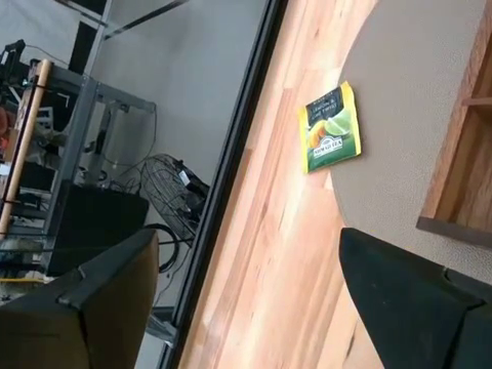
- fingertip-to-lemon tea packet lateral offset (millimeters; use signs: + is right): 93
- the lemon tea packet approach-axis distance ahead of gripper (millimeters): 233
